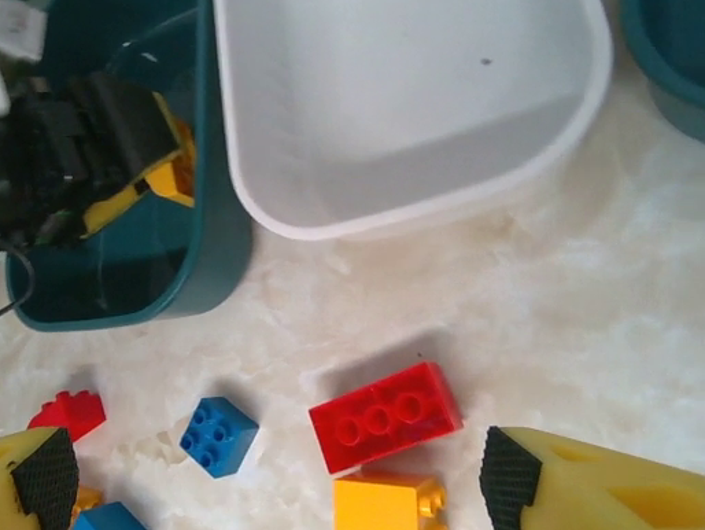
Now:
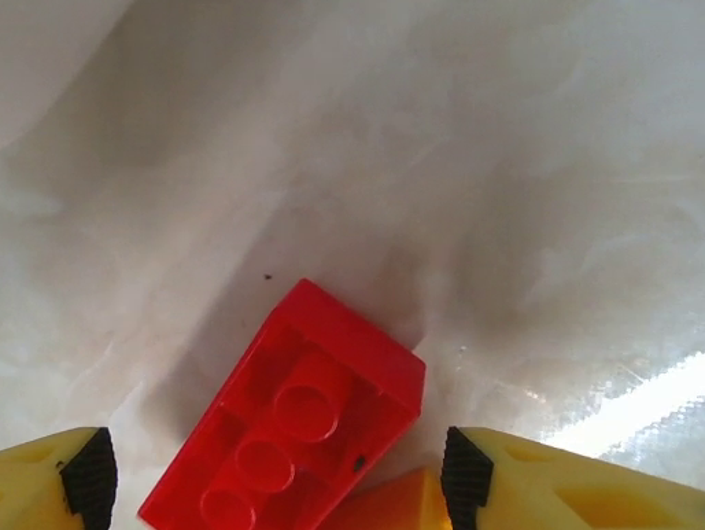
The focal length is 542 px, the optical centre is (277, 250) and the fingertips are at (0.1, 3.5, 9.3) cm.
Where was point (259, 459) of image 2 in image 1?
[376, 417]
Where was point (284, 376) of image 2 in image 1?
[408, 390]
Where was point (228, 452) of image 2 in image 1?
[364, 407]
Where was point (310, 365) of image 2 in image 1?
[421, 393]
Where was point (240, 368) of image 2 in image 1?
[388, 379]
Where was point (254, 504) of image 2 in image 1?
[362, 434]
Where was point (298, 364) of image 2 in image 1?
[418, 388]
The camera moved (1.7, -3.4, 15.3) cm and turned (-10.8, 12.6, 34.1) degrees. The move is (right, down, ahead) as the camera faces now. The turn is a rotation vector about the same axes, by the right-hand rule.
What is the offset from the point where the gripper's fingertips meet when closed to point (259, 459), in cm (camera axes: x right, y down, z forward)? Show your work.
In image 1: (376, 417)
Lens distortion: small
Without the rotation = (376, 417) rotated by (10.8, -12.6, -34.1) degrees = (304, 267)
Parallax in y = 267 - 459 = -192 px
Pixels from centre = 267 - 250 = 17 px
Depth = (focal length · move down - pixels from centre · move ahead) / parallax = (542 · (-3.4) - 17 · 15.3) / (-192) = (-1842.8 - 260.1) / (-192) = -2102.9 / (-192) = 11.0 cm
Right of the camera = (x - centre x) · depth / focal length = (259 - 277) · 11.0 / 542 = -0.4 cm
Down from the camera = (y - centre y) · depth / focal length = (459 - 250) · 11.0 / 542 = 4.2 cm
Offset = (right, down, depth) - fingertips = (-0.4, 4.2, 11.0) - (0.1, 3.5, 9.3) = (-0.5, 0.7, 1.7) cm
Between the fingers? maybe
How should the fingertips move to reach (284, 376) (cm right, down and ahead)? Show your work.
In image 1: (408, 390)
Lens distortion: small
Without the rotation = (408, 390) rotated by (10.8, -12.6, -34.1) degrees = (315, 229)
Parallax in y = 229 - 376 = -147 px
Pixels from centre = 229 - 250 = -21 px
Depth = (focal length · move down - pixels from centre · move ahead) / parallax = (542 · (-3.4) - (-21) · 15.3) / (-147) = (-1842.8 - (-321.3)) / (-147) = -1521.5 / (-147) = 10.4 cm
Right of the camera = (x - centre x) · depth / focal length = (284 - 277) · 10.4 / 542 = 0.1 cm
Down from the camera = (y - centre y) · depth / focal length = (376 - 250) · 10.4 / 542 = 2.4 cm
Offset = (right, down, depth) - fingertips = (0.1, 2.4, 10.4) - (0.1, 3.5, 9.3) = (0.0, -1.1, 1.1) cm
Between the fingers? maybe
